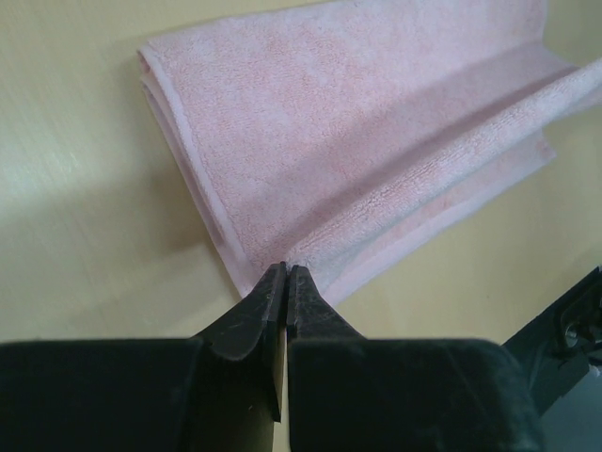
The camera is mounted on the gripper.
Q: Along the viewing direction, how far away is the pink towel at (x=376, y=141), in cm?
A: 26.0
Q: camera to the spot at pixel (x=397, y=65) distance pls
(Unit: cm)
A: 27.2
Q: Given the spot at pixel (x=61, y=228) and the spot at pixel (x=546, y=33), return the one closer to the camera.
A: spot at pixel (x=61, y=228)
